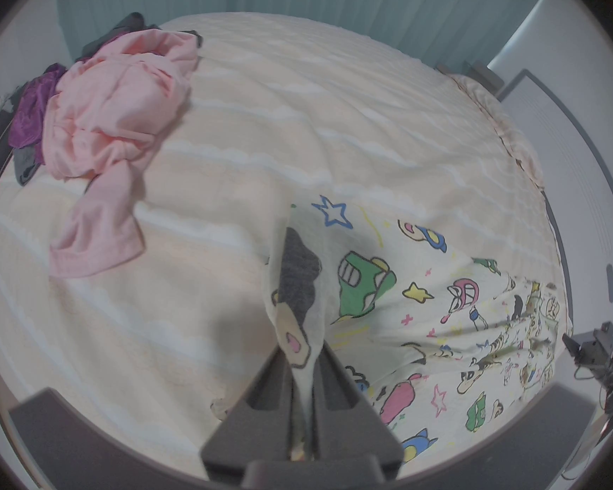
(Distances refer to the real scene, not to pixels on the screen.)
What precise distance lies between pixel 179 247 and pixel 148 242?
2.7cm

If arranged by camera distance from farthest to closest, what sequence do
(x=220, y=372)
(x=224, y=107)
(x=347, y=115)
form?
1. (x=347, y=115)
2. (x=224, y=107)
3. (x=220, y=372)

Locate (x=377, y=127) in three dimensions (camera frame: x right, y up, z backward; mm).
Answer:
(93, 151, -201)

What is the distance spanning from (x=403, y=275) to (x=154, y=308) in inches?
6.44

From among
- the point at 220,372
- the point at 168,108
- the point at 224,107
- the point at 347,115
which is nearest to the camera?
the point at 220,372

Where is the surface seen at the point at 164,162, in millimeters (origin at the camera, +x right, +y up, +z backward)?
(-126, 74, -128)

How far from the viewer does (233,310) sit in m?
0.103

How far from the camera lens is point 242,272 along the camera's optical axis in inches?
4.39

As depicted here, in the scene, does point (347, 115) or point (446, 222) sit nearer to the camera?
point (446, 222)

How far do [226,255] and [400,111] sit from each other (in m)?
0.330

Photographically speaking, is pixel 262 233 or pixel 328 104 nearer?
pixel 262 233

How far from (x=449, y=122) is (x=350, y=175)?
0.378 meters

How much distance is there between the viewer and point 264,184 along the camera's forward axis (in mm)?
139

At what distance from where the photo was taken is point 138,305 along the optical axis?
8.9 cm

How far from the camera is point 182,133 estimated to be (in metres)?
0.140

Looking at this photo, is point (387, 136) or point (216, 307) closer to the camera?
point (216, 307)

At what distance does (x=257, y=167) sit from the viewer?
0.143 meters

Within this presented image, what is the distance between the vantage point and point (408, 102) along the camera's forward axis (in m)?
0.266

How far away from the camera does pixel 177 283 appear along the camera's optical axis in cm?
10.1

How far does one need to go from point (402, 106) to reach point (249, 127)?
274 millimetres

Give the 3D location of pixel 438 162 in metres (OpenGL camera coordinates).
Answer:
(0.186, 0.115, -0.210)

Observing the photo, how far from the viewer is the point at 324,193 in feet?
0.476

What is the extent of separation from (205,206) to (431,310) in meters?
0.185
